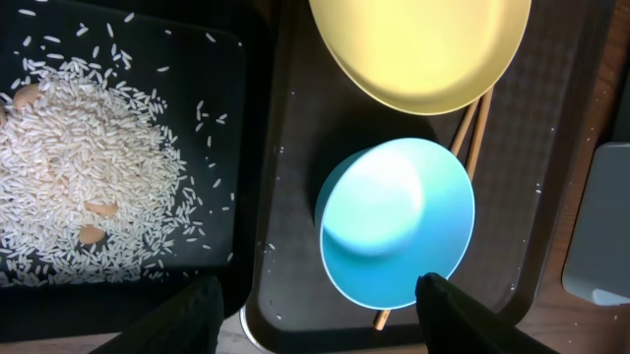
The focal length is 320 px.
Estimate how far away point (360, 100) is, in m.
0.239
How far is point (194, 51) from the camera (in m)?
0.197
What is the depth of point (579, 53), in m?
0.301
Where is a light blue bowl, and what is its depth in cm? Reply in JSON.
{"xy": [396, 221], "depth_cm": 26.4}
